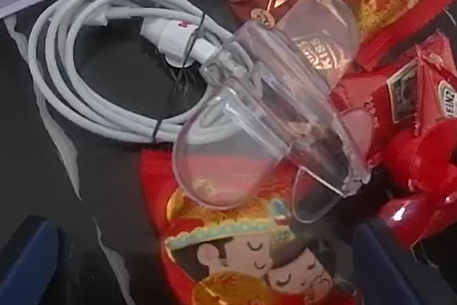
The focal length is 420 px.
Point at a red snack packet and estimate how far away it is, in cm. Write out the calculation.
Pixel: (253, 286)
Endpoints: (167, 280), (290, 219)
Apparent size = sqrt((290 - 167)**2 + (280 - 219)**2) = 137 px
Actual size ~ 3.3 cm
Distance = focal length * actual size / apparent size = 420 * 3.3 / 137 = 10.1 cm
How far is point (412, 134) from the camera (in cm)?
12.2
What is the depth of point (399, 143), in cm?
12.5
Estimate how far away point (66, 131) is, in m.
0.13
